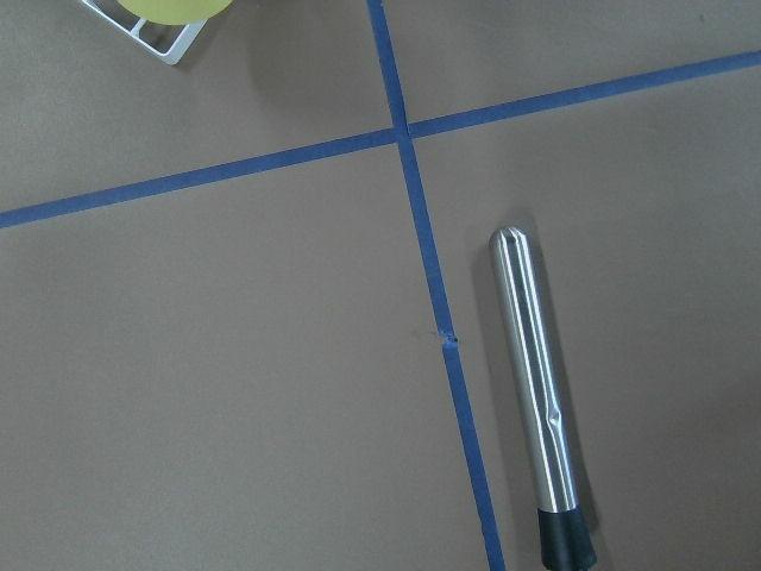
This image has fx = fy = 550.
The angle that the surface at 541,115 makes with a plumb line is 90 deg.
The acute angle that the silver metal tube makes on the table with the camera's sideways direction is 80 deg.
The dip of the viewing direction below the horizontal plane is 89 deg.
